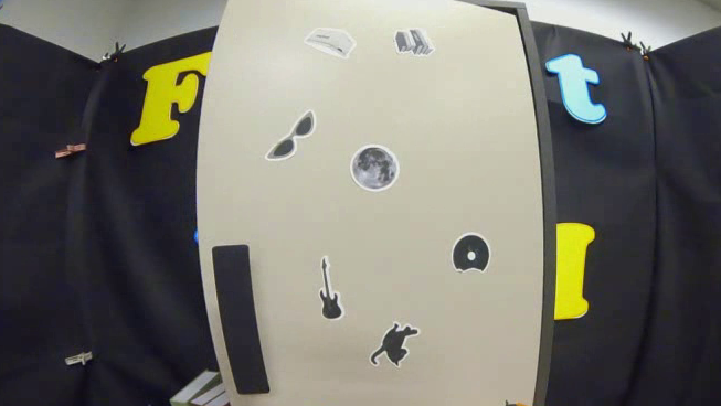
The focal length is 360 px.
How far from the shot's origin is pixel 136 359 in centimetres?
79.5

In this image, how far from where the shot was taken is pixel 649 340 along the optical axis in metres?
0.808

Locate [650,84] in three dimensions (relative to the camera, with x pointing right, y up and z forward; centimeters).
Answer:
(96.5, 54.7, 90.6)

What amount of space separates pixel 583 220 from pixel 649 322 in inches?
18.77

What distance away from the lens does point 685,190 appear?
30.26 inches

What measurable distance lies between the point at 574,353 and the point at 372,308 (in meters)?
0.951

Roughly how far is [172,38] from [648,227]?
1679 mm

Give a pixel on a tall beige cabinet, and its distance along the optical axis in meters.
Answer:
(377, 248), 0.305 meters

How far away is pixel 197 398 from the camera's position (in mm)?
500

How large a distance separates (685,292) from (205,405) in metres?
1.256

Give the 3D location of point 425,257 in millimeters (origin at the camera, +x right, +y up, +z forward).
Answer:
(57, -55, 313)

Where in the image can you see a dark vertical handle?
(240,319)

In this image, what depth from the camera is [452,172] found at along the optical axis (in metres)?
0.328

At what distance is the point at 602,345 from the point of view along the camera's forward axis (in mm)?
861

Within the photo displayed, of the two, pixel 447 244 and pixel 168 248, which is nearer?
pixel 447 244

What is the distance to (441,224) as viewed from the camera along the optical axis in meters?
0.320

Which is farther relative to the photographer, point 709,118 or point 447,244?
point 709,118

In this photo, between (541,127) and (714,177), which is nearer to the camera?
(541,127)

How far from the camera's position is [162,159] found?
88.1 cm
